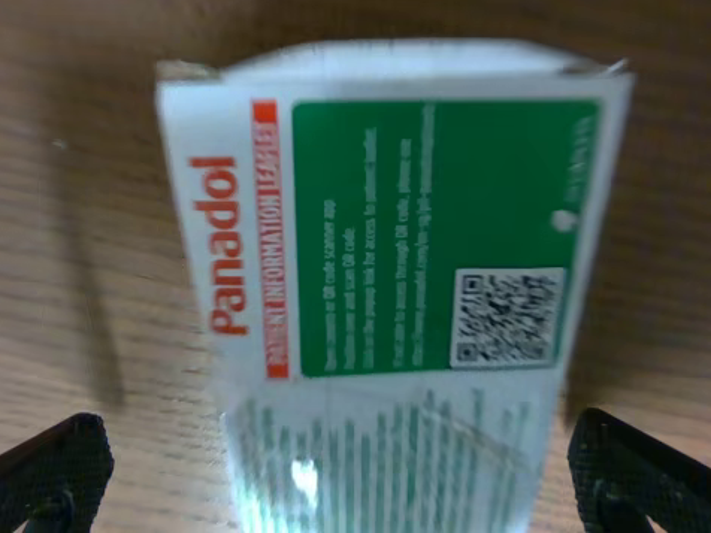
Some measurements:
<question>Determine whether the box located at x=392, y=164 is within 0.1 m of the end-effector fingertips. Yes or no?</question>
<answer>Yes.</answer>
